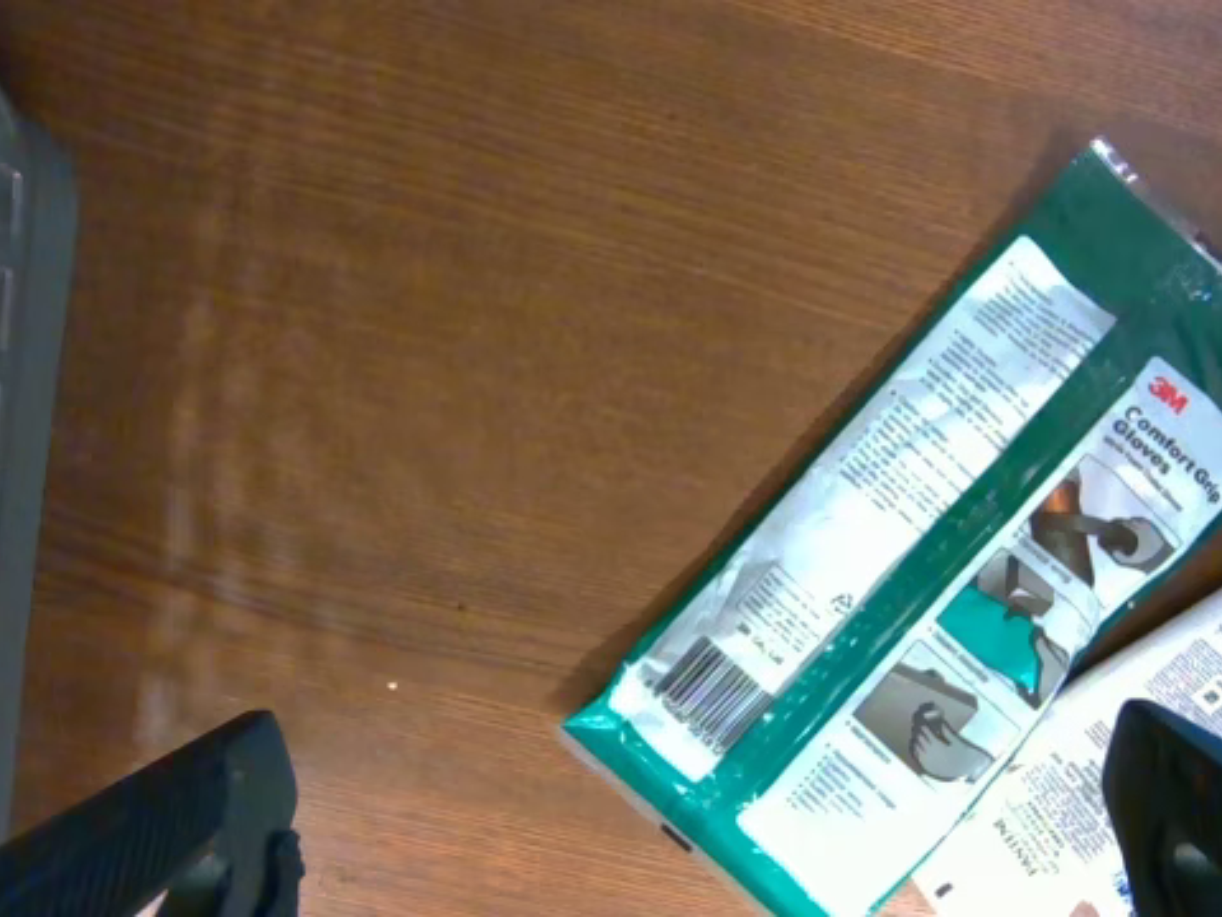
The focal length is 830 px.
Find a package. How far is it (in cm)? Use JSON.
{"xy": [1106, 385], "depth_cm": 31.9}
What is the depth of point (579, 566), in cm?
32.7
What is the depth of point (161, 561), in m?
0.319
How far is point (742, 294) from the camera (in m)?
0.325
